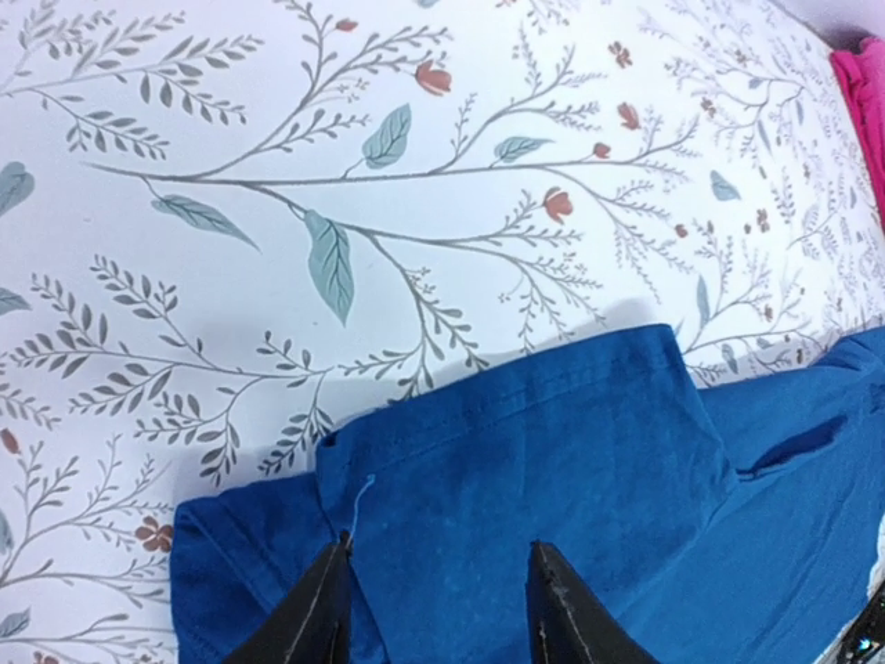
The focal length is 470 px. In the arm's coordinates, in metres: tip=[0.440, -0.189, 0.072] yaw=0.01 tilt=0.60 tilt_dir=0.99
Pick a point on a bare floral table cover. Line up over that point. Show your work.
Bare floral table cover: at (286, 215)
Spot straight below the gripper: (376, 490)
Error right in the image ~ -0.029 m
Error up in the image ~ 0.092 m
Image right, in the arm's axes = (cos(yaw), sin(yaw)) = (cos(0.01), sin(0.01)) = (1.000, 0.010)
Image up, in the arm's axes = (-sin(yaw), cos(yaw)) = (-0.010, 1.000)
Move = error right * image right + error up * image up = -0.029 * (1.000, 0.010) + 0.092 * (-0.010, 1.000) = (-0.030, 0.092) m
Goal = tip + move = (0.440, -0.189) + (-0.030, 0.092) = (0.410, -0.097) m
Distance to move = sqrt((-0.030)**2 + 0.092**2) = 0.097 m
Already lined up (within 0.02 m)? 0.097 >= 0.02, so no
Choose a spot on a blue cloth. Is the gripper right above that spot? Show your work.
Blue cloth: at (716, 512)
Spot straight below the gripper: (376, 490)
Error right in the image ~ 0.165 m
Error up in the image ~ -0.037 m
Image right, in the arm's axes = (cos(yaw), sin(yaw)) = (cos(0.01), sin(0.01)) = (1.000, 0.010)
Image up, in the arm's axes = (-sin(yaw), cos(yaw)) = (-0.010, 1.000)
Move = error right * image right + error up * image up = 0.165 * (1.000, 0.010) + (-0.037) * (-0.010, 1.000) = (0.165, -0.035) m
Goal = tip + move = (0.440, -0.189) + (0.165, -0.035) = (0.605, -0.224) m
Distance to move = sqrt(0.165**2 + (-0.035)**2) = 0.169 m
Lined up (within 0.02 m)? 0.169 >= 0.02, so no
